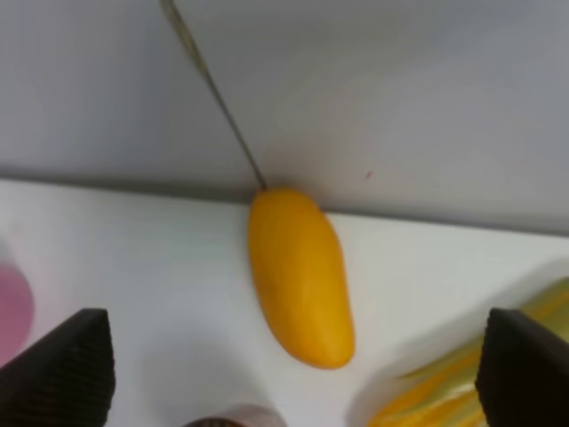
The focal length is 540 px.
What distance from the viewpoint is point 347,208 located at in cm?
37.3

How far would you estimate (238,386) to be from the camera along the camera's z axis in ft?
1.16

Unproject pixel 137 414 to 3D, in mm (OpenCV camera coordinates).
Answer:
(-96, 130, 353)

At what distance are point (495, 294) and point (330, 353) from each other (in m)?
0.12

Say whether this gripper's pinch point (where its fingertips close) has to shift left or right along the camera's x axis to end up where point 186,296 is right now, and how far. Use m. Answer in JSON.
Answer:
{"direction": "left", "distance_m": 0.071}

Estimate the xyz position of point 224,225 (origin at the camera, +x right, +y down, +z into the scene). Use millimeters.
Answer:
(-44, 8, 384)

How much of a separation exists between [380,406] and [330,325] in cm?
7.8

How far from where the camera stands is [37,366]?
0.323 feet

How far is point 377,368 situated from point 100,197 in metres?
0.23

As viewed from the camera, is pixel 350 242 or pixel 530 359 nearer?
pixel 530 359

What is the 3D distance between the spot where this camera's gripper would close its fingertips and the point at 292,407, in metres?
0.24

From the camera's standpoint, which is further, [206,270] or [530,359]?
[206,270]

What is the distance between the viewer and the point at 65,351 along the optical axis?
4.12 inches

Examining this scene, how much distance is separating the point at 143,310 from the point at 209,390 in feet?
0.23

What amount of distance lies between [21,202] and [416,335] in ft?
0.98

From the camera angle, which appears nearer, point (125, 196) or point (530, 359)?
point (530, 359)

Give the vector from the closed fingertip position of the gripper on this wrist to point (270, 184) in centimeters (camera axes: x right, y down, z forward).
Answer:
(-1.3, -4.9, 22.9)

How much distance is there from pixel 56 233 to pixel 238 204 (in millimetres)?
134

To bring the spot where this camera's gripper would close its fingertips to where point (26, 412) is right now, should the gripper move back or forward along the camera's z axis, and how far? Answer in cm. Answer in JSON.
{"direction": "back", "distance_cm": 2.5}

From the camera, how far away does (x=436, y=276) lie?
1.148 feet

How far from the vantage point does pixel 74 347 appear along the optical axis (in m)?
0.11

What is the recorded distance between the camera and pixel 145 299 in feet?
1.23

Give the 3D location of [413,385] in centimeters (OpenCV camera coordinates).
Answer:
(7.6, 10.3, 32.8)

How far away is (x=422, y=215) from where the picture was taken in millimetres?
363

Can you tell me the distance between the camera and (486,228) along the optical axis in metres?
0.36
